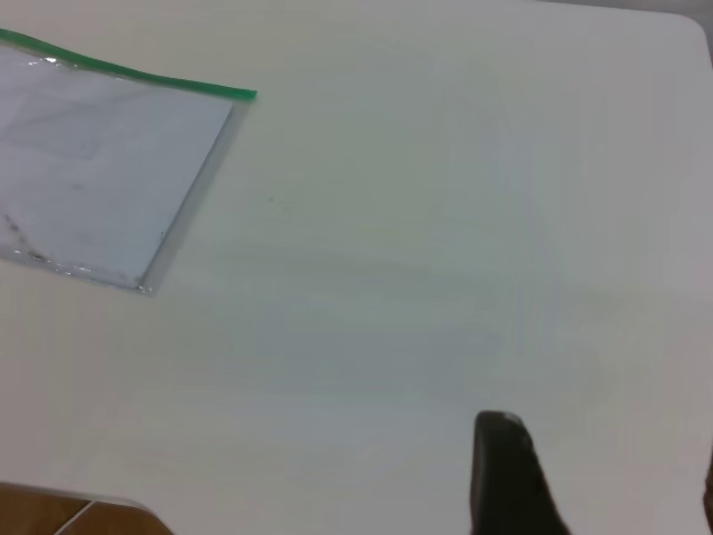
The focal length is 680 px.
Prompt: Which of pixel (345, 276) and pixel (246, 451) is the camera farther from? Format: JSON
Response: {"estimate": "pixel (345, 276)"}

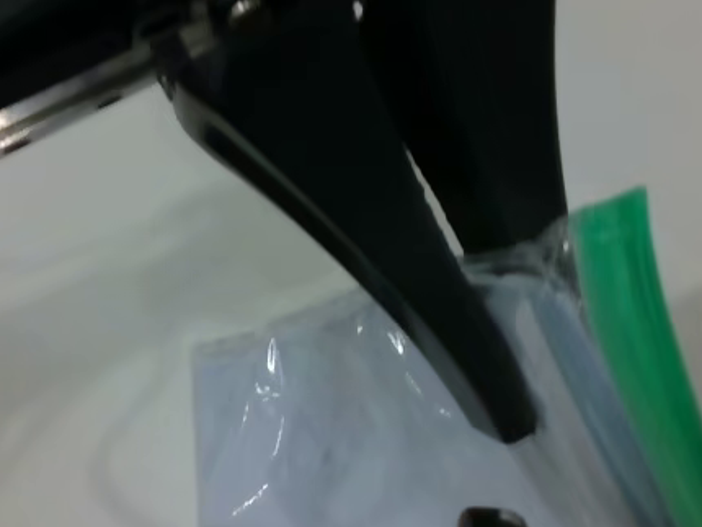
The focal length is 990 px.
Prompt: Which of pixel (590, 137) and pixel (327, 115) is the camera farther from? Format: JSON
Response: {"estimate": "pixel (590, 137)"}

